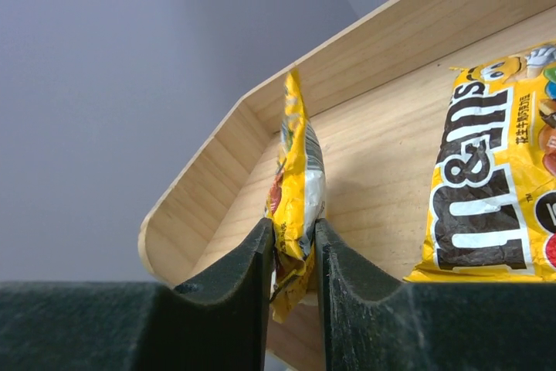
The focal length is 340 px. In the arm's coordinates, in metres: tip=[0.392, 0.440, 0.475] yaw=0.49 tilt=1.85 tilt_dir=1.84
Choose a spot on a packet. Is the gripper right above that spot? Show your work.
Packet: at (294, 209)
Spot straight below the gripper: (293, 225)
Error right in the image: about 0.009 m
Error up in the image: about -0.007 m (measured parallel to the ground, though from here the point appears above the landing spot)
Image right, in the arm's axes = (cos(yaw), sin(yaw)) = (cos(0.49), sin(0.49)) = (0.882, 0.471)
Image up, in the arm's axes = (-sin(yaw), cos(yaw)) = (-0.471, 0.882)
Move = error right * image right + error up * image up = 0.009 * (0.882, 0.471) + (-0.007) * (-0.471, 0.882) = (0.011, -0.002) m
Target = tip + move = (0.392, 0.440) + (0.011, -0.002) = (0.403, 0.438) m
Length of the move = sqrt(0.011^2 + (-0.002)^2) = 0.011 m
Lined up (within 0.02 m)? 0.011 < 0.02, so yes
